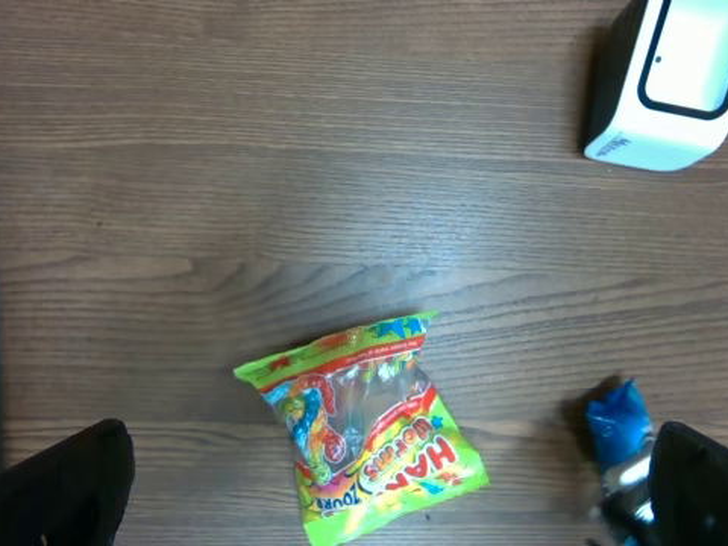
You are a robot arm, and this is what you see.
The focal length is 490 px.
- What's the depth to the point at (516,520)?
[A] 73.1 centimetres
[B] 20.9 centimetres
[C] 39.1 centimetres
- C
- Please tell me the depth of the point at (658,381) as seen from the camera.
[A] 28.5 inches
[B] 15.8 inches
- B
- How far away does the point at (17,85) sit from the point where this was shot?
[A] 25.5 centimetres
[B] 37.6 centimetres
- B
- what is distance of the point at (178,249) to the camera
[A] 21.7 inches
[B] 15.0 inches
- B
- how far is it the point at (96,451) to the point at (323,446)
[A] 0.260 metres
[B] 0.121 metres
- A
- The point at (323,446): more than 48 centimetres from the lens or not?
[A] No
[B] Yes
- A
